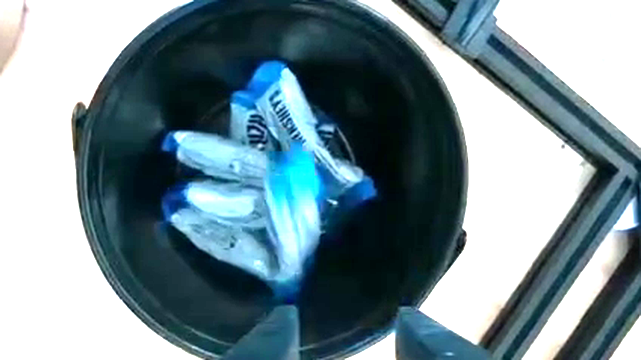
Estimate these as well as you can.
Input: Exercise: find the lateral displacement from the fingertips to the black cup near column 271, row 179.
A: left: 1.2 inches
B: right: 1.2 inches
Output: A: left: 1.2 inches
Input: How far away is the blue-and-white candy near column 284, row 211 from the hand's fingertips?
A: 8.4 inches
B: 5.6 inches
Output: B: 5.6 inches
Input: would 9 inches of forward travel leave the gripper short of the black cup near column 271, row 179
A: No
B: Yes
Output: A: No
